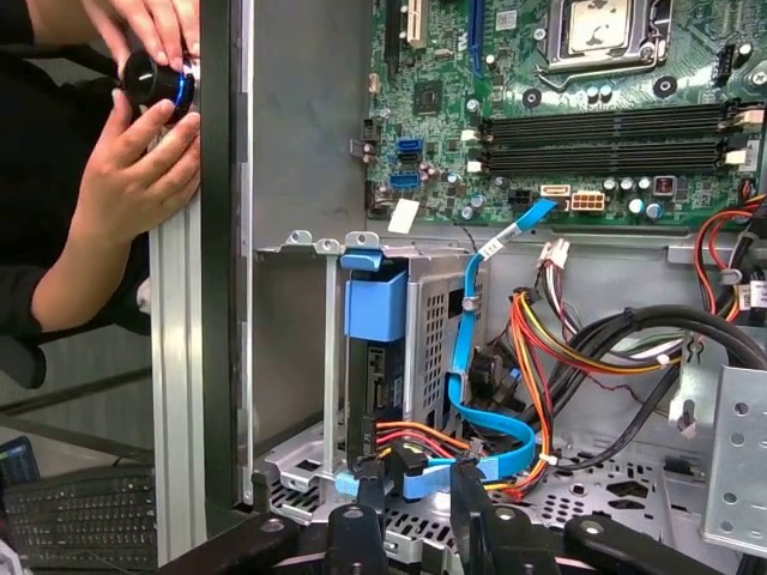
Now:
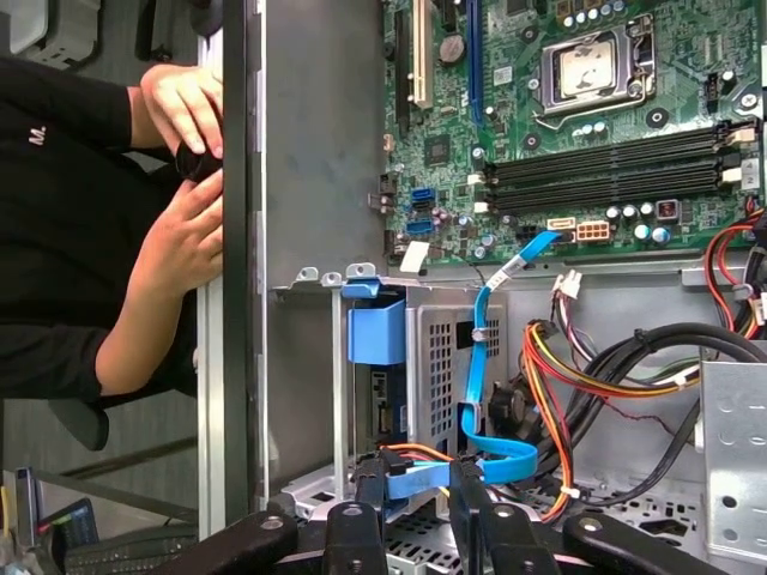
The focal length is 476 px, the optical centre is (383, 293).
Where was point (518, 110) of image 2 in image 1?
[519, 62]
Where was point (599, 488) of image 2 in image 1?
[566, 448]
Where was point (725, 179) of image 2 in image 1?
[729, 160]
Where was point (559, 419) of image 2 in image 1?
[542, 390]
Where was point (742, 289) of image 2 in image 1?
[730, 274]
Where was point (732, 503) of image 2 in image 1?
[732, 499]
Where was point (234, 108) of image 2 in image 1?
[214, 36]
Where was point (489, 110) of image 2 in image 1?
[489, 59]
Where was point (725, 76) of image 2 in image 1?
[743, 49]
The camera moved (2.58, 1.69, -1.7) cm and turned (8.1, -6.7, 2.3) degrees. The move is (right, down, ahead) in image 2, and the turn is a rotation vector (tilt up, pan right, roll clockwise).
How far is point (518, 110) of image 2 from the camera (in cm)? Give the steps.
Match in image 1: (519, 62)
Lens distortion: small
Without the rotation = (519, 62) rotated by (-8.1, 6.7, -2.3) degrees = (564, 127)
Disparity in x = 564 - 518 = 46 px
Pixels from centre = 564 - 383 = 181 px
Depth = (focal length * move right - pixels from centre * move ahead) / disparity = (476 * 2.58 - 181 * (-1.7)) / 46 = (1228.08 - (-307.7)) / 46 = 1535.78 / 46 = 33.4 cm
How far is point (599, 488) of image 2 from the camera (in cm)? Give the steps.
Match in image 1: (566, 448)
Lens distortion: small
Without the rotation = (566, 448) rotated by (-8.1, 6.7, -2.3) degrees = (655, 528)
Disparity in x = 655 - 599 = 56 px
Pixels from centre = 655 - 383 = 272 px
Depth = (focal length * move right - pixels from centre * move ahead) / disparity = (476 * 2.58 - 272 * (-1.7)) / 56 = (1228.08 - (-462.4)) / 56 = 1690.48 / 56 = 30.2 cm
